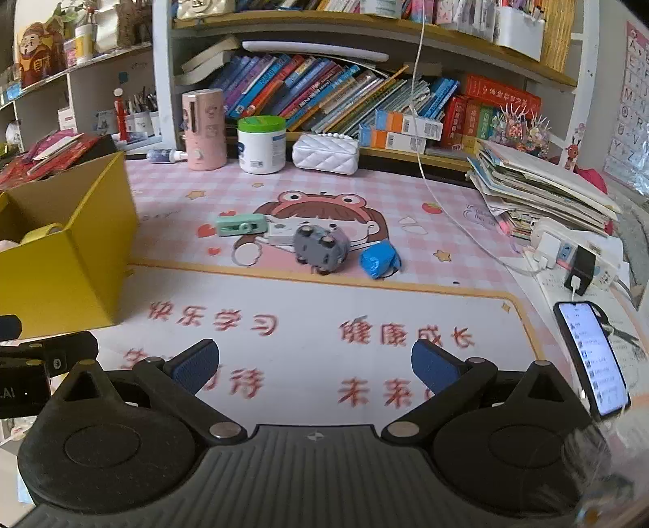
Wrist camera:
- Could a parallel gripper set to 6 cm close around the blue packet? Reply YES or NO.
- YES
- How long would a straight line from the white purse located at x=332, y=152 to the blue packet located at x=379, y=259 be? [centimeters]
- Approximately 28.3 cm
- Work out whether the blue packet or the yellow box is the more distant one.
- The blue packet
